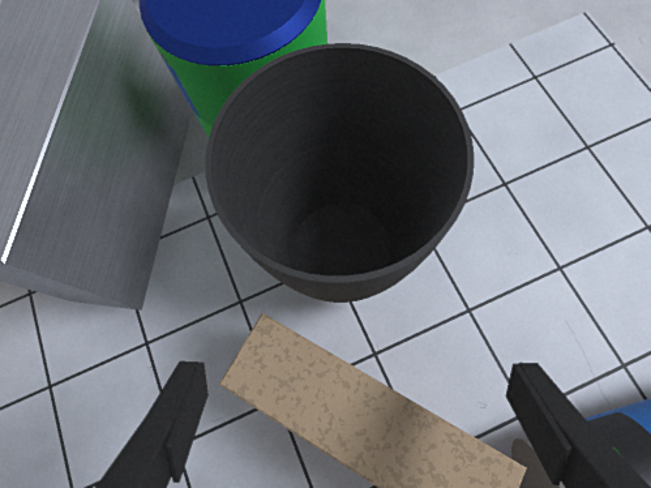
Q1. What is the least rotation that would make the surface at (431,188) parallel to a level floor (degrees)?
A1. 84

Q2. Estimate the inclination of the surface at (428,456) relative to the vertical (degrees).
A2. 90

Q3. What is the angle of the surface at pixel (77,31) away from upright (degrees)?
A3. 89

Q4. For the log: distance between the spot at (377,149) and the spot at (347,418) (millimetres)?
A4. 115

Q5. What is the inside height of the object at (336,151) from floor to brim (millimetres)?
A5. 105

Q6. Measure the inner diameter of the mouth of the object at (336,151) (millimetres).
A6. 81

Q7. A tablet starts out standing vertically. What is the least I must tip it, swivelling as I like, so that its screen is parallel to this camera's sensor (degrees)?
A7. 72

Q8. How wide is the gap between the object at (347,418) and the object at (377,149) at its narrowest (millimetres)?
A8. 13

